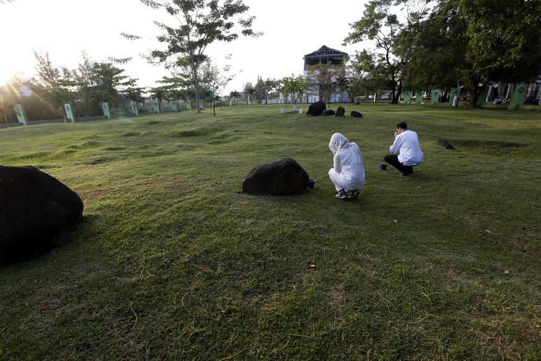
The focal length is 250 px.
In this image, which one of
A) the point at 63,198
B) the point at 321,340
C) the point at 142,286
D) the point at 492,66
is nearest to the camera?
the point at 321,340

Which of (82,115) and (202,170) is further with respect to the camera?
(82,115)

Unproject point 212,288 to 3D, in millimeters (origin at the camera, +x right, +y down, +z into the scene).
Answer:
(-564, 1052, 2449)

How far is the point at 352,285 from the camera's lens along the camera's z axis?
8.20 feet

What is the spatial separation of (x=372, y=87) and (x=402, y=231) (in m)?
35.5

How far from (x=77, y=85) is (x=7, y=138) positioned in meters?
19.6

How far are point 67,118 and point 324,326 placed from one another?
114ft

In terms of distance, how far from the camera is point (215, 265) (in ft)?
9.07

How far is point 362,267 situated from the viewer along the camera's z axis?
277 centimetres

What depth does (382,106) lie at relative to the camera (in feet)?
97.4

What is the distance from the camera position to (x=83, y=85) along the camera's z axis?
31.8m

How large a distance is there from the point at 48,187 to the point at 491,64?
22.0 meters

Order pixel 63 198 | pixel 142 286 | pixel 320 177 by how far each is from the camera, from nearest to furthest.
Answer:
1. pixel 142 286
2. pixel 63 198
3. pixel 320 177

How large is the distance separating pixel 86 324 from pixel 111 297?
28 centimetres

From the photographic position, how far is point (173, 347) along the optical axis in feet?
6.15

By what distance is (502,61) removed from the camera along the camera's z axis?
39.6 feet

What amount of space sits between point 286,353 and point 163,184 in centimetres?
426

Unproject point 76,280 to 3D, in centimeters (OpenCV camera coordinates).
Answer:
(-192, 99, 248)

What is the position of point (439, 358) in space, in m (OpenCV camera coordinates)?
(1.22, 1.28, 1.80)

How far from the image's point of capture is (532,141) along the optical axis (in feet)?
30.6

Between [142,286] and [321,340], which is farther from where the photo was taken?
[142,286]

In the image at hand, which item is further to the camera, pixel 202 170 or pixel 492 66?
pixel 492 66

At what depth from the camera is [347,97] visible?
161 feet
